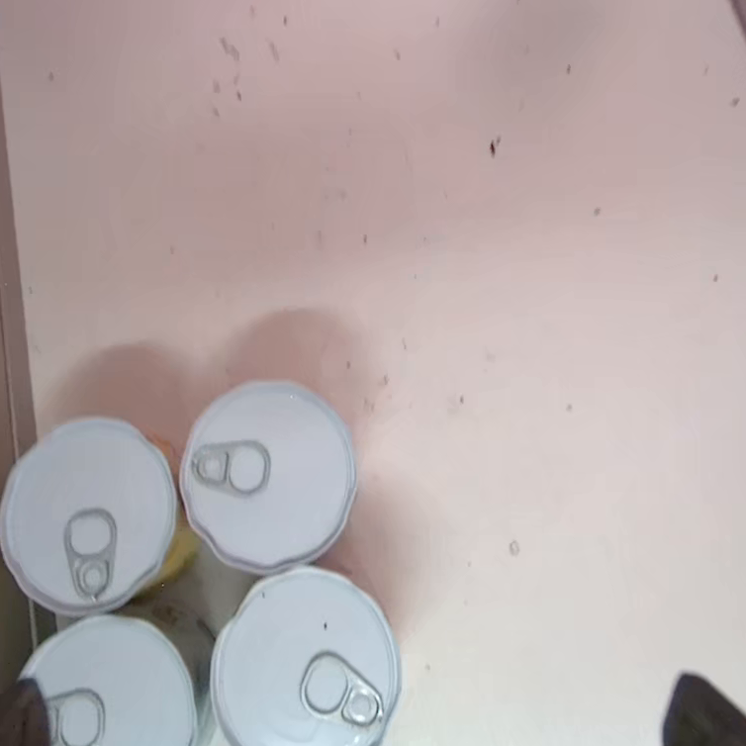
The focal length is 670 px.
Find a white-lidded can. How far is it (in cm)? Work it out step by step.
Pixel: (268, 471)
Endpoints: (180, 477), (356, 477)
Span in pixels = 356 − 180 = 176 px
True span ≈ 7.4 cm
Depth = focal length × true span / span in pixels = 670 × 7.4 / 176 = 28.2 cm
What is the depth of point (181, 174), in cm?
38.4
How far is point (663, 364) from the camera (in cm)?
35.0
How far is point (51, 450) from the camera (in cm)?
28.7
